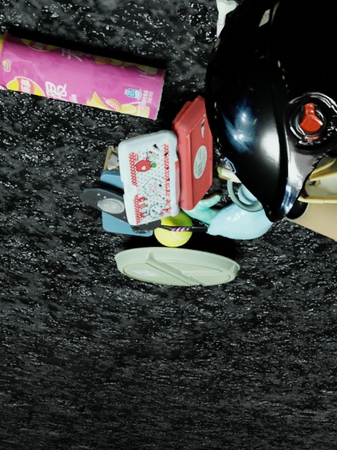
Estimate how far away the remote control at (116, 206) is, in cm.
111.6
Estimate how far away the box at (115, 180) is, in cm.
116.6
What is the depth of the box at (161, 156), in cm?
104.1
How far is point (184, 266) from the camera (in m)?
1.315
